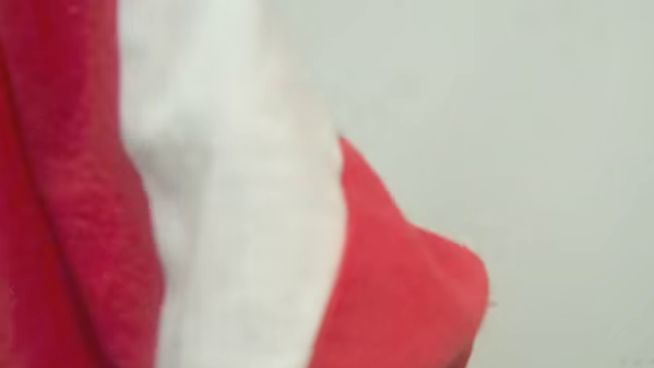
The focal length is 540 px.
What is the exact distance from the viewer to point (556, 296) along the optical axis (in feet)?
1.89

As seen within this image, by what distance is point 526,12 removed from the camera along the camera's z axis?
1.738 feet

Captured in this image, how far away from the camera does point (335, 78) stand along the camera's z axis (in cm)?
70.0

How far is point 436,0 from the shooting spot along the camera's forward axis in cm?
58.9

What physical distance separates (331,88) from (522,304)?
0.36 metres

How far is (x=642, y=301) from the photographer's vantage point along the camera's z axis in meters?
0.51

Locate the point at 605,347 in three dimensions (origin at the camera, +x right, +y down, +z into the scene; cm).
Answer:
(32.2, 18.3, 54.9)

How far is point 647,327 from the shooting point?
1.685ft

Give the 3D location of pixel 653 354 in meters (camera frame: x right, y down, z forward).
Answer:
(0.361, 0.182, 0.515)

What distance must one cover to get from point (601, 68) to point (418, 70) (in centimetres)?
19.9

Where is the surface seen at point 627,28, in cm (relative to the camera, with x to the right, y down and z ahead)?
(27.1, -14.1, 47.4)

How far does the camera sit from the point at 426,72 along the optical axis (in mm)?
616

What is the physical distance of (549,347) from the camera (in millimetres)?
595

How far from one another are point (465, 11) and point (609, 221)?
0.863 feet

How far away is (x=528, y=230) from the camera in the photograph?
0.58m
